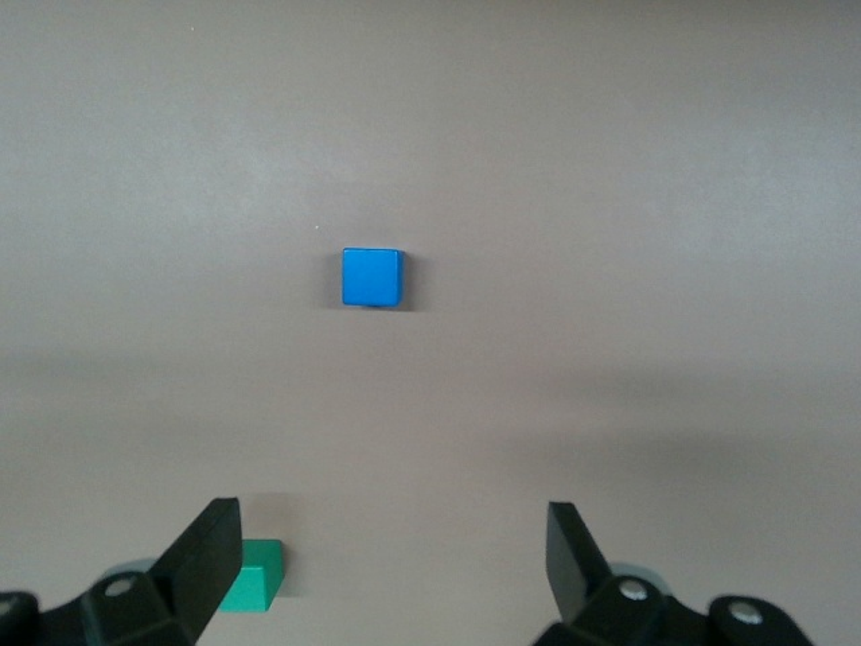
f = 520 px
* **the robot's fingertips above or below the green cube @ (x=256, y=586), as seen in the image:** above
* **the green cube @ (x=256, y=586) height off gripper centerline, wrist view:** 22.7 cm down
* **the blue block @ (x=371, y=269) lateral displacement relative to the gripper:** 4.0 cm to the left
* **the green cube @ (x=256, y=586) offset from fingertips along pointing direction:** 30.7 cm
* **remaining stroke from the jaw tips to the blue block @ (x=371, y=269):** 30.1 cm
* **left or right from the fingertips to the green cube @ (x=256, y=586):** left
